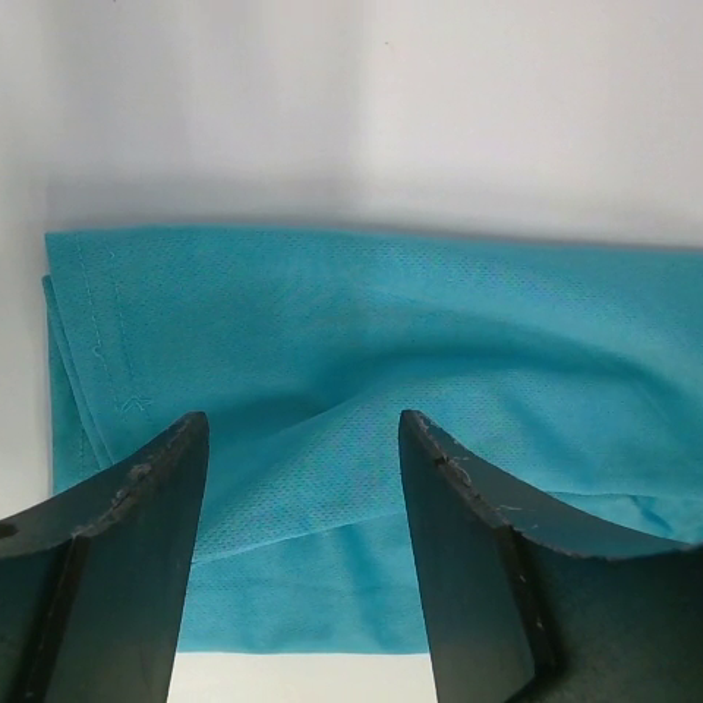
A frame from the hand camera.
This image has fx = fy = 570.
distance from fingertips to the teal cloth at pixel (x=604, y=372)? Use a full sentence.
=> The gap between the jaw tips and the teal cloth at pixel (x=604, y=372) is about 15.5 cm.
